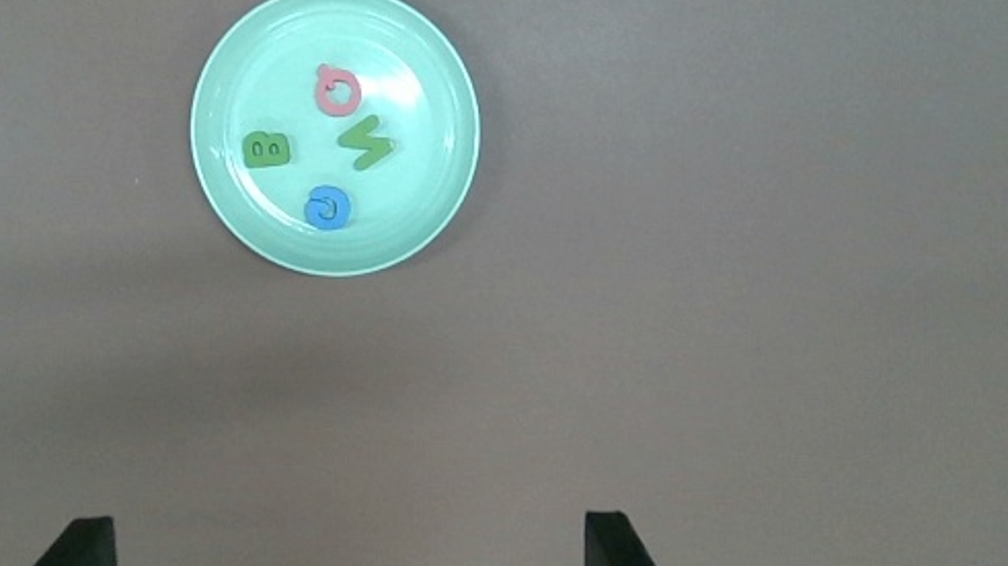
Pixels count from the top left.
What's the z-distance of the mint green plate from the camera?
[A] 26 centimetres
[B] 12 centimetres
[C] 57 centimetres
C
From this photo, how wide is the mint green plate?
[A] 20 centimetres
[B] 37 centimetres
A
